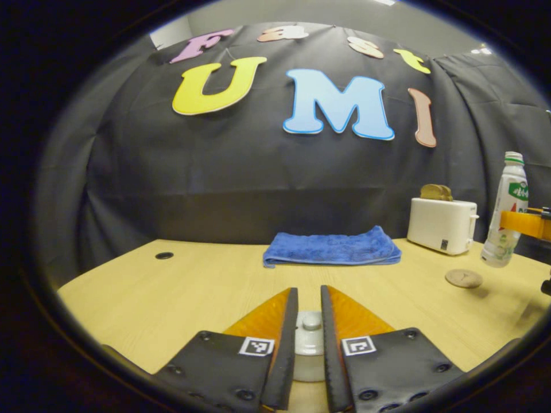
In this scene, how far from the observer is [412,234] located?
0.48 metres

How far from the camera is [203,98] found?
496mm

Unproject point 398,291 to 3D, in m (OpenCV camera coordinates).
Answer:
(0.216, 0.178, 0.242)

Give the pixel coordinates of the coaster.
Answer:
(464, 277)

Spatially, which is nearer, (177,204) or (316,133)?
(316,133)

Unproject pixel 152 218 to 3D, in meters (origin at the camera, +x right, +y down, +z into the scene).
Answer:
(-0.465, 0.048, 0.576)

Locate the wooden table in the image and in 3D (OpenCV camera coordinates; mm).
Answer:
(178,292), at (-197, 182, 282)

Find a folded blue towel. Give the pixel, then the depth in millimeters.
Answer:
(333, 252), 415 millimeters

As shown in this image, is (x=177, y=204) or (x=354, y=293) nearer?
(x=354, y=293)

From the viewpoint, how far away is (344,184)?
0.52 m

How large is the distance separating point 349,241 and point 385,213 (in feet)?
0.61

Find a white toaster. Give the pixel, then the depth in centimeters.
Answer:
[441,224], 35.4 centimeters

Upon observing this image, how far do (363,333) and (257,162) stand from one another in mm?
518

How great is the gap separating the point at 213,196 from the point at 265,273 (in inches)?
12.08

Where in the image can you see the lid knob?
[311, 321]

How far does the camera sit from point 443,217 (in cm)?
34.7

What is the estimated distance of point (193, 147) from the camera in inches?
20.36

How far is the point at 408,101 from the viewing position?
479 millimetres

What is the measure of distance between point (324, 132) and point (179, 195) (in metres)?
0.51

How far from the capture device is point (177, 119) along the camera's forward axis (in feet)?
1.65

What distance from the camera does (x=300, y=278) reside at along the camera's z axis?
0.35m

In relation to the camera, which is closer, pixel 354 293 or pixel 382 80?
pixel 354 293
